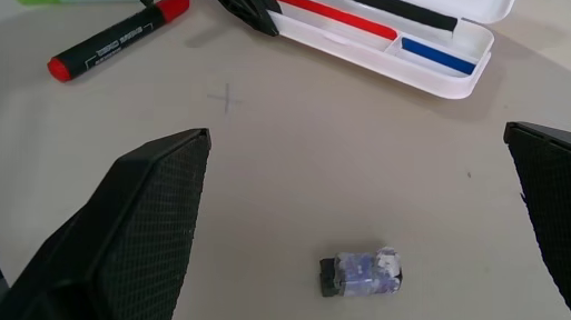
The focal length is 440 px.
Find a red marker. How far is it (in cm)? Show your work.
Location: (107, 42)
Endpoints: (51, 73), (188, 1)
Span in the image = √((188 - 51)² + (73 - 1)²) = 155 px
Real span ≈ 12.0 cm
Distance from the camera = focal length × real span / span in the image = 440 × 12.0 / 155 = 34.1 cm
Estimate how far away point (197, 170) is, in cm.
9.5
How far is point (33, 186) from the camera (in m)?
0.237
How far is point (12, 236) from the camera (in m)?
0.217
